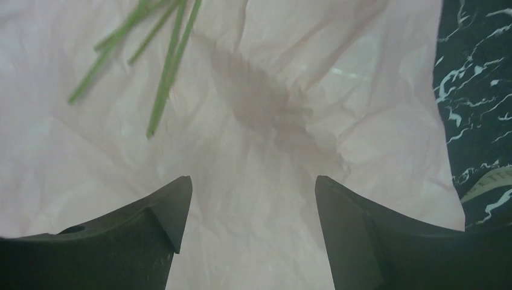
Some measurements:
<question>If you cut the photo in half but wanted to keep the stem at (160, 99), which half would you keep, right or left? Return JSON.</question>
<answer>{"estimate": "left"}</answer>
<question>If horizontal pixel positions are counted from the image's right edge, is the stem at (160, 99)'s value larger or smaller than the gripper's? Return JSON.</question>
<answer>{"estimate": "larger"}</answer>
